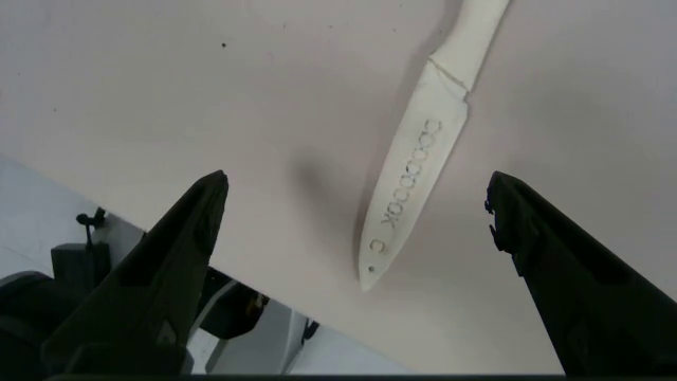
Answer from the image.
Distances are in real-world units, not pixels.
[request] how far away is pixel 197,95 from pixel 381,185
[reply] 9.9 centimetres
[request] Give the depth of pixel 607,345 relative to the camera.
[reply] 6.7 centimetres
[request] Distance of pixel 197,95 from the lens?
[reply] 16.8 centimetres
[request] In this picture, how far from the camera is pixel 381,185?
[reply] 16.0 centimetres
[request] What's the distance from my viewpoint to pixel 138,323?
[reply] 6.3 centimetres
[request] Say whether pixel 188,146 is located less than 28 centimetres from the camera that shot this. Answer yes or no.
[reply] yes
[request] Looking at this photo, what's the depth of pixel 184,161?
[reply] 17.3 centimetres
[request] Would you say pixel 505,69 lies more than 30 centimetres from where the camera is? Answer yes or no.
[reply] no
